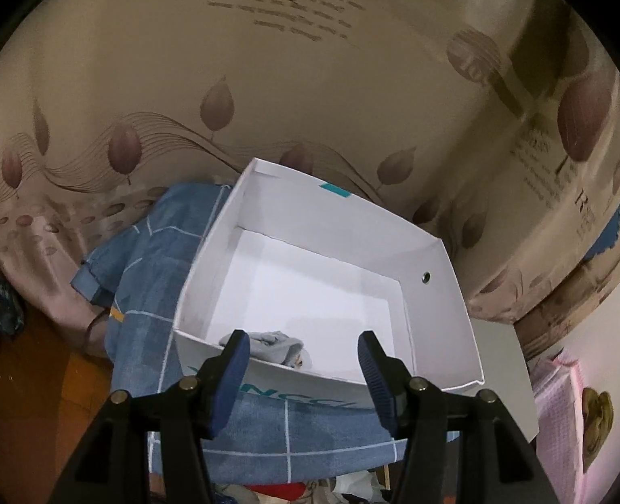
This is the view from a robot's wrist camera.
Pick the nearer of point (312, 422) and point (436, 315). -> point (312, 422)
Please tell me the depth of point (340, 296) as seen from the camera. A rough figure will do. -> roughly 341 millimetres
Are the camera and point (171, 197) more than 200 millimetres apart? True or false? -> true
